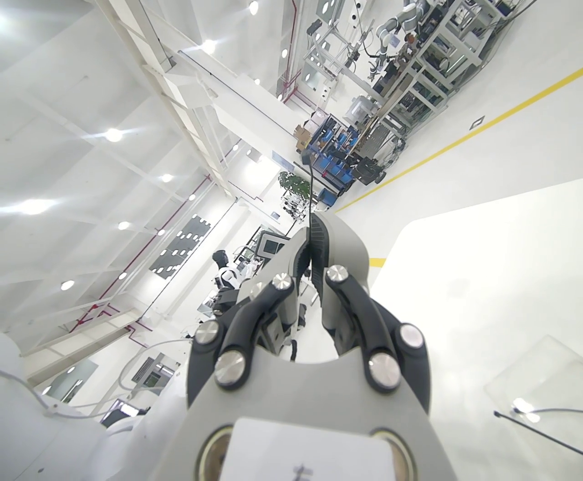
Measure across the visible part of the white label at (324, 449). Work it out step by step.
True span ≈ 3.6 cm
Edges: (227, 449), (390, 449)
Apparent span = 390 − 227 = 163 px
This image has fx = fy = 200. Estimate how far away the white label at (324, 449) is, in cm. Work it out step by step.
Distance from the camera = focal length × true span ÷ apparent span = 200 × 3.6 ÷ 163 = 4.4 cm
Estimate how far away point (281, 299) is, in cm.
8.1
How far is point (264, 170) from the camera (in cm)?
711.2
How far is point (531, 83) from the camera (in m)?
1.65
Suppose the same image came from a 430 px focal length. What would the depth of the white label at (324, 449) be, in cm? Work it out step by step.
Distance from the camera = focal length × true span ÷ apparent span = 430 × 3.6 ÷ 163 = 9.5 cm
